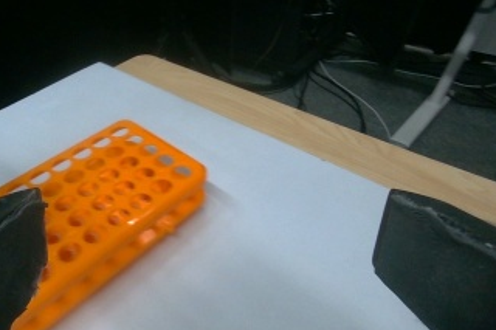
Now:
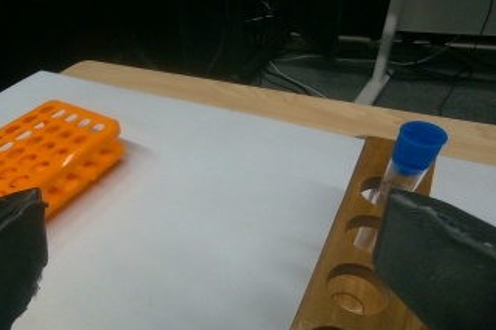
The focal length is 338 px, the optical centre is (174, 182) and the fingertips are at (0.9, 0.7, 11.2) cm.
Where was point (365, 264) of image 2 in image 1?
out of view
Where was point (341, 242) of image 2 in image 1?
out of view
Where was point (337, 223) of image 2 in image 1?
out of view
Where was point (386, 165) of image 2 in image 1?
out of view
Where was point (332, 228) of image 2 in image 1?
out of view
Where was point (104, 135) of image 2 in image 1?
[190, 183]
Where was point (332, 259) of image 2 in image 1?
out of view
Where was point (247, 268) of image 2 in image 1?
out of view
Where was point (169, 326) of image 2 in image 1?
out of view
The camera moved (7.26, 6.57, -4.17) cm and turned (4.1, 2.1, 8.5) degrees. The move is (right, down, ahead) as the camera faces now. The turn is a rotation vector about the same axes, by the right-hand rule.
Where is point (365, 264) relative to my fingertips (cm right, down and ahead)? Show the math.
Match in image 1: out of view, so can't triangulate
Estimated depth ≈ 13.8 cm
Right of the camera = (x - centre x) * depth / focal length = (365 - 174) * 13.8 / 338 = 7.8 cm
Down from the camera = (y - centre y) * depth / focal length = (264 - 182) * 13.8 / 338 = 3.3 cm
Offset = (right, down, depth) - fingertips = (7.8, 3.3, 13.8) - (0.9, 0.7, 11.2) = (6.9, 2.6, 2.6) cm
Between the fingers? no
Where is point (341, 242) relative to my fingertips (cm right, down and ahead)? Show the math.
Match in image 1: out of view, so can't triangulate
Estimated depth ≈ 14.8 cm
Right of the camera = (x - centre x) * depth / focal length = (341 - 174) * 14.8 / 338 = 7.3 cm
Down from the camera = (y - centre y) * depth / focal length = (242 - 182) * 14.8 / 338 = 2.6 cm
Offset = (right, down, depth) - fingertips = (7.3, 2.6, 14.8) - (0.9, 0.7, 11.2) = (6.4, 1.9, 3.6) cm
Between the fingers? no
